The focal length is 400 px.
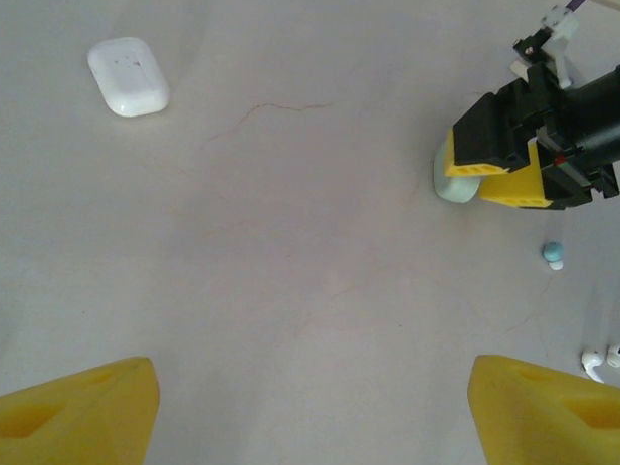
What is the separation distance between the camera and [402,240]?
33.5 centimetres

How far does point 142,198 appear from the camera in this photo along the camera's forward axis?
0.27 m

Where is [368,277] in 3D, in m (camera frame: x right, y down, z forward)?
(0.046, 0.035, 0.312)

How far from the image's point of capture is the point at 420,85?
40.6 centimetres

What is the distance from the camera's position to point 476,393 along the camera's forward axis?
0.09m

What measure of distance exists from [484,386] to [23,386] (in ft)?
0.78

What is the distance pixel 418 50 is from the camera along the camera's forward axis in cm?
42.2

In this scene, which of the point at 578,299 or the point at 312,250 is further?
the point at 578,299

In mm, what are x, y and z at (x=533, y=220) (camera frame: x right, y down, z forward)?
(227, -12, 401)

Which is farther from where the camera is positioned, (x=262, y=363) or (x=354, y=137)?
(x=354, y=137)

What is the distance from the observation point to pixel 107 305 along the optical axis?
0.24m

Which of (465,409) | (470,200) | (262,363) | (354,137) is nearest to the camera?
(262,363)

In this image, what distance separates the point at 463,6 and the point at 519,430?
53.7cm

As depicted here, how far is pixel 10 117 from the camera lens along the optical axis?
10.01 inches

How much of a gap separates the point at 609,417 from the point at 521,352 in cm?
31.1

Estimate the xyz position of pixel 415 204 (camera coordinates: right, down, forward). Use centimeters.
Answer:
(9.4, -2.5, 35.3)

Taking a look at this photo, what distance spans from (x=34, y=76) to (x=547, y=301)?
46.1 centimetres

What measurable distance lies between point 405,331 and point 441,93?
255mm

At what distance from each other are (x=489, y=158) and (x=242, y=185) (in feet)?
0.59

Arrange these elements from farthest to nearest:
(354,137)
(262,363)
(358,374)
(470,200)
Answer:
1. (470,200)
2. (354,137)
3. (358,374)
4. (262,363)

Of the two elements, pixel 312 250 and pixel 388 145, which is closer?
pixel 312 250

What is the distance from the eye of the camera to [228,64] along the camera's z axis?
12.96 inches

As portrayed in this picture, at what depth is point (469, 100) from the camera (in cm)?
42.6
